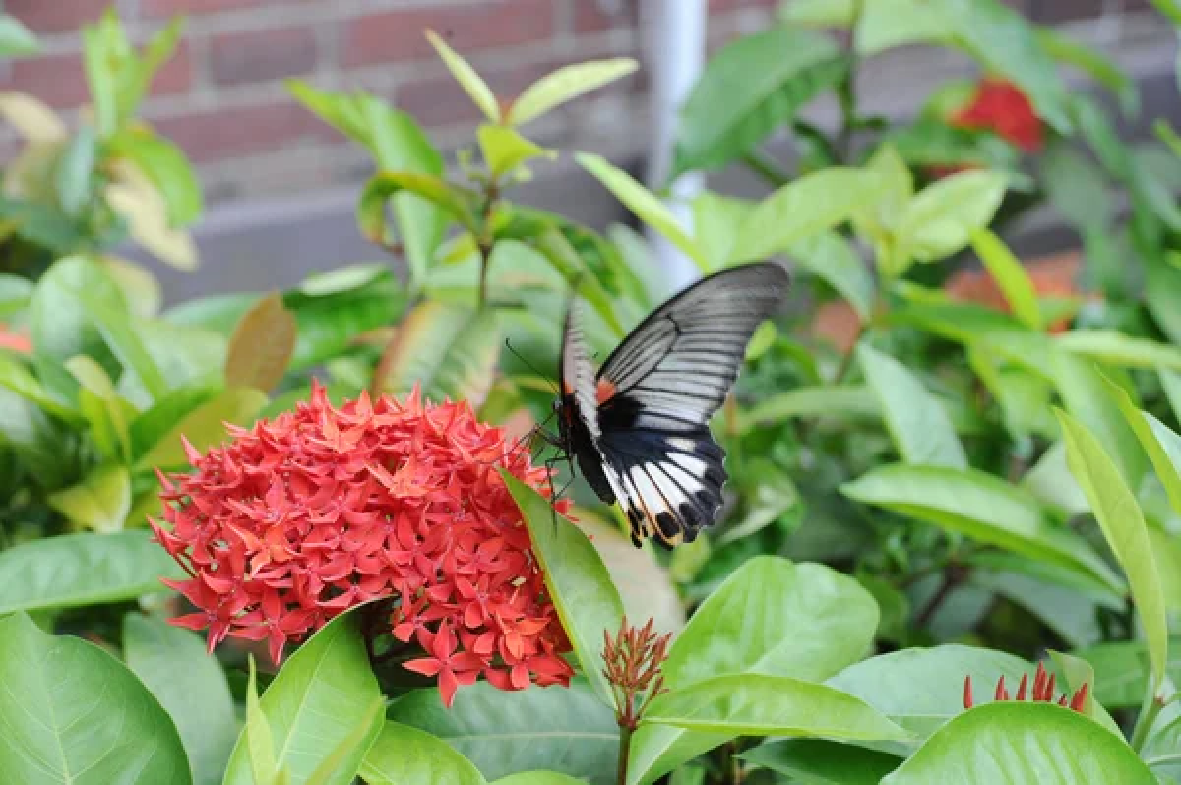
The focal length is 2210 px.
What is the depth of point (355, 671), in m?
0.576
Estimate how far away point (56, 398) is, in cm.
71.7
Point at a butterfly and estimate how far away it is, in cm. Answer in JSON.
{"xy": [664, 402], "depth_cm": 64.9}
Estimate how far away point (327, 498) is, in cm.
57.6
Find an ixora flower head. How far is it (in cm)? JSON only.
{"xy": [369, 536], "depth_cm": 56.8}
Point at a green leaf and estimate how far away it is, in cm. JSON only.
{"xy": [1120, 534], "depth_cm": 59.4}
